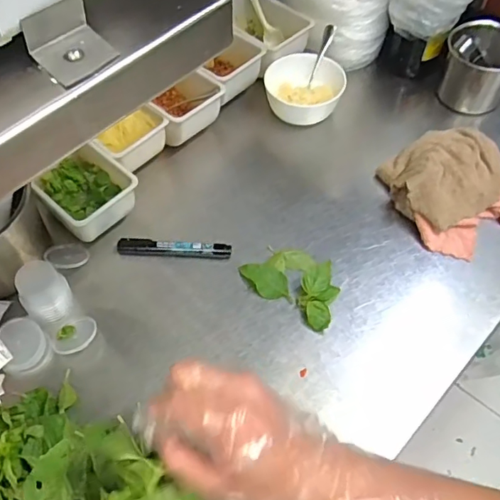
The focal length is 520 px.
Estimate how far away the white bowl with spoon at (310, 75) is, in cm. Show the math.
Edges: (333, 25), (281, 121)
True size across the line of sight ≈ 15.1 cm
Apparent size = sqrt((333 - 281)^2 + (121 - 25)^2) = 109 px
Distance from the camera = focal length * true size / apparent size = 520 * 15.1 / 109 = 72.0 cm
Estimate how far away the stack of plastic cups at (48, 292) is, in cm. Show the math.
Edges: (28, 261), (58, 322)
True size across the line of sight ≈ 7.3 cm
Apparent size = sqrt((58 - 28)^2 + (322 - 261)^2) = 68 px
Distance from the camera = focal length * true size / apparent size = 520 * 7.3 / 68 = 55.8 cm
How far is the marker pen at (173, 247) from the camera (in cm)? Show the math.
Edges: (116, 246), (232, 251)
True size across the line of sight ≈ 13.6 cm
Apparent size = sqrt((232 - 116)^2 + (251 - 246)^2) = 116 px
Distance from the camera = focal length * true size / apparent size = 520 * 13.6 / 116 = 61.0 cm
